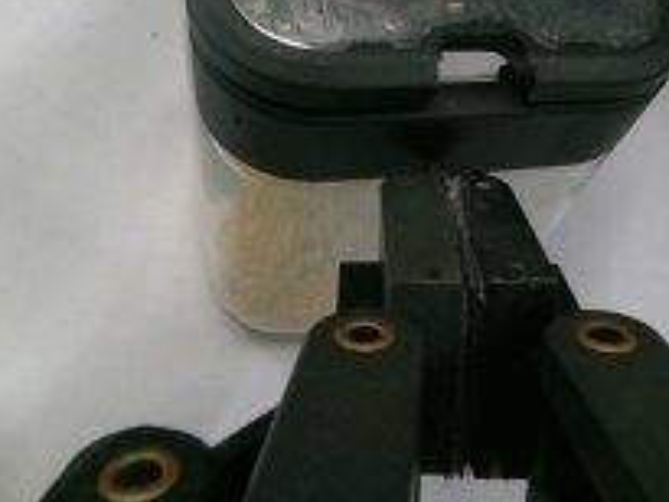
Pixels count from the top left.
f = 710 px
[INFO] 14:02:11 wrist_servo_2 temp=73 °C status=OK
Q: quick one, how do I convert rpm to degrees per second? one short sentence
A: Multiply the rpm by 6 to get degrees per second.
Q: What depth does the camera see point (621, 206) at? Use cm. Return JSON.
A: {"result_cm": 19.1}
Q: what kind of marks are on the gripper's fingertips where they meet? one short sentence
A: There are pale, rough scuff marks along the seam between the fingertips.
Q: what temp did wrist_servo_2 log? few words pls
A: 73 °C
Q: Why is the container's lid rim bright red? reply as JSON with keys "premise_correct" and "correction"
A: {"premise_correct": false, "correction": "The lid rim is black, not red."}
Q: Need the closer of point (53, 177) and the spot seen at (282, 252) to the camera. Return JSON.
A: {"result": "spot seen at (282, 252)"}
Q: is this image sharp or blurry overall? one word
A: Blurry
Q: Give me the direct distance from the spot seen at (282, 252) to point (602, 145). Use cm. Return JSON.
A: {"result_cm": 5.6}
